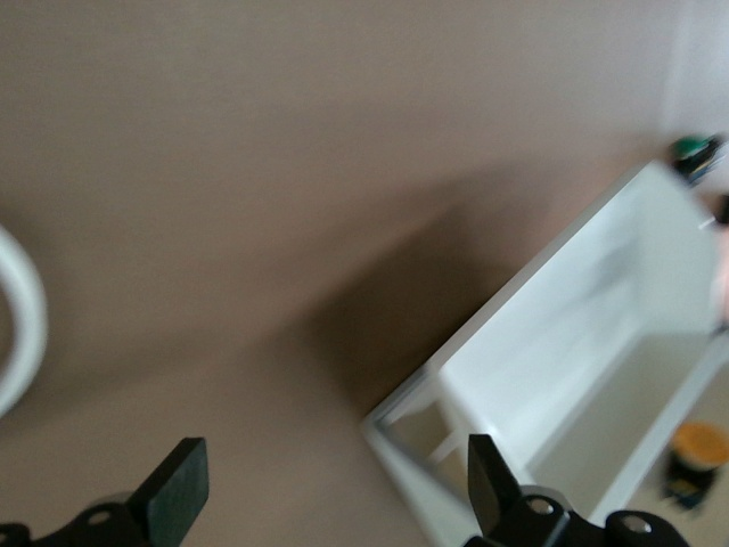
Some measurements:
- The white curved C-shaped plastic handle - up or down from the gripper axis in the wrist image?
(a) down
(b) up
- b
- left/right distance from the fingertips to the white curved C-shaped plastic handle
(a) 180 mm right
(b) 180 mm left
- b
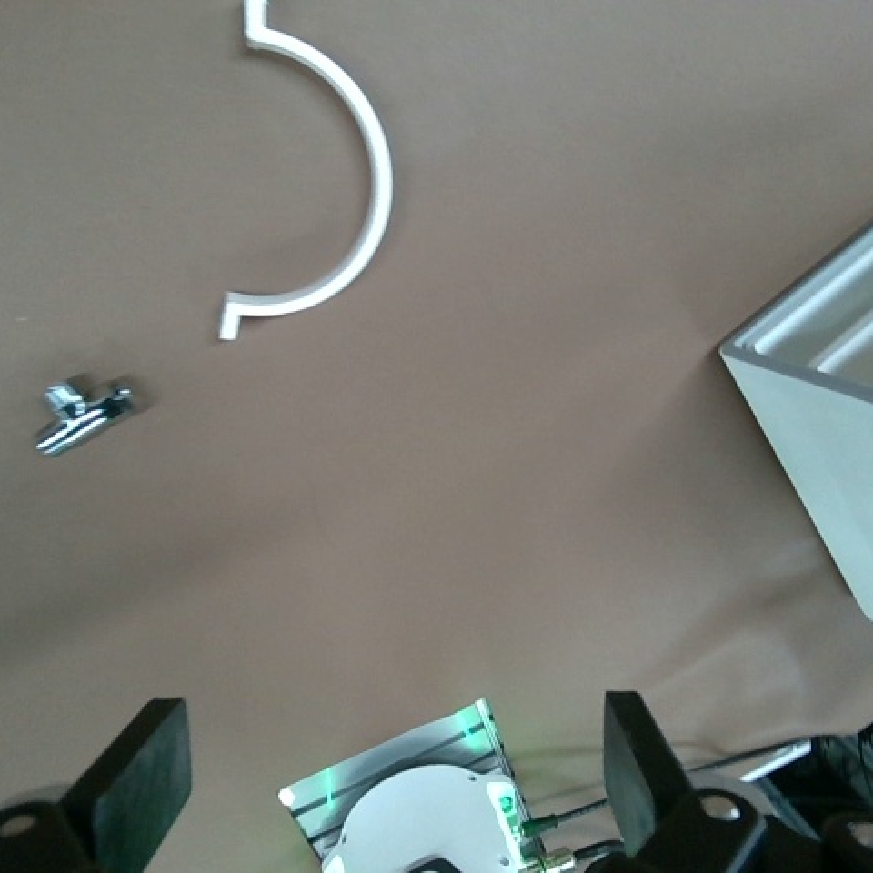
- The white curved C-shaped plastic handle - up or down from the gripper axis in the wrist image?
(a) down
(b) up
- b
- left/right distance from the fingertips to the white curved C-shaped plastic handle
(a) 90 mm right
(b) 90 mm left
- b
